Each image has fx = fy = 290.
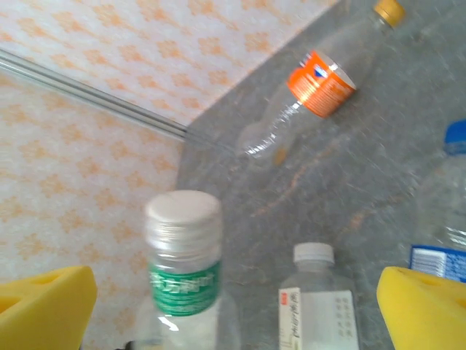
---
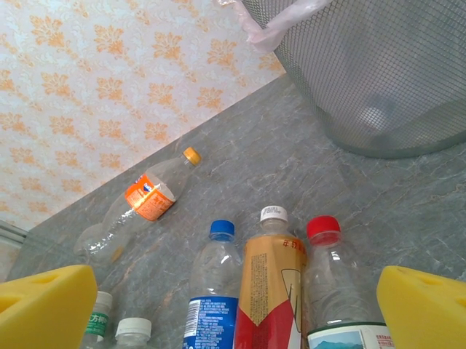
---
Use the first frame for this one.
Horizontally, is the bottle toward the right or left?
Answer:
right
